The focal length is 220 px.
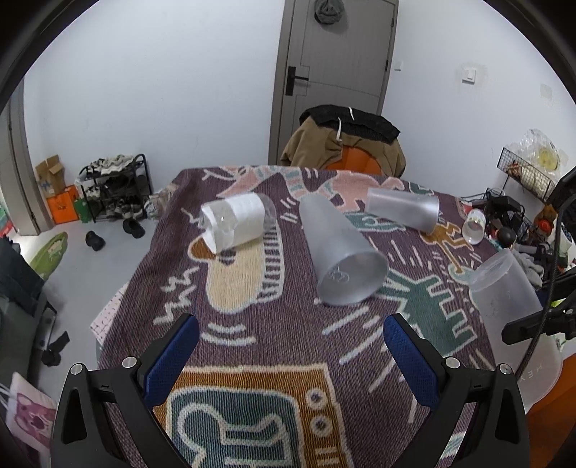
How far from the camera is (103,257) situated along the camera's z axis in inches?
46.36

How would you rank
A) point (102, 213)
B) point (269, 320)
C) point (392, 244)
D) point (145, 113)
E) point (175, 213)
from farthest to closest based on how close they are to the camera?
point (102, 213) > point (145, 113) > point (392, 244) > point (175, 213) > point (269, 320)

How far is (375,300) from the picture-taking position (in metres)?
0.276

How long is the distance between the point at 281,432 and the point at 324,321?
0.135 metres

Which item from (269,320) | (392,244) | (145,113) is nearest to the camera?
(269,320)

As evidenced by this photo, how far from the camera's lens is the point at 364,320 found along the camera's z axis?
0.827ft

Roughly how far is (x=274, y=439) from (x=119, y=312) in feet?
0.637

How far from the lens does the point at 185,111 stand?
126.9cm

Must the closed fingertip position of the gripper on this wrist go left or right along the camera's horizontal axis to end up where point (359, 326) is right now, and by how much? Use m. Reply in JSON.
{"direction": "right", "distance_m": 0.083}

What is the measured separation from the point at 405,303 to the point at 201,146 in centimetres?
172.7

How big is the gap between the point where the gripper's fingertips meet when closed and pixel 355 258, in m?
0.115

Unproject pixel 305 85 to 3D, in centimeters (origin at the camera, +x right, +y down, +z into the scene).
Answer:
(11.4, -120.5, 130.2)

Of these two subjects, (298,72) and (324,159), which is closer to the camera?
(324,159)

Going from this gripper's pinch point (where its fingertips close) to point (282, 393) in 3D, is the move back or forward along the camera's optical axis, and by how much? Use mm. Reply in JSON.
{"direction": "forward", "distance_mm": 48}

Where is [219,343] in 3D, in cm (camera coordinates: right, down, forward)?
(-7.4, 9.9, 21.1)

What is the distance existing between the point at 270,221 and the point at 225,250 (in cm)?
8.0

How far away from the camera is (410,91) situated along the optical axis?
3.543 ft

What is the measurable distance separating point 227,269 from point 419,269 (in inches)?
12.12

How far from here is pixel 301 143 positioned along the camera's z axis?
96.1 centimetres

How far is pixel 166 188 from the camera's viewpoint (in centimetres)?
42.5

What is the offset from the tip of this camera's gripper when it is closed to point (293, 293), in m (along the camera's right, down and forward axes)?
(0.005, 0.020, 0.143)

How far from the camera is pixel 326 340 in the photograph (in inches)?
8.98

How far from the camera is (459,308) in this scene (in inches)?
10.61

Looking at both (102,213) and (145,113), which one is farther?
(102,213)

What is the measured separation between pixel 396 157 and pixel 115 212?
205.1 cm

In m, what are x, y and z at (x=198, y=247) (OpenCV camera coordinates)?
(-0.137, -0.003, 0.313)

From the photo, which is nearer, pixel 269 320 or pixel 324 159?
pixel 269 320
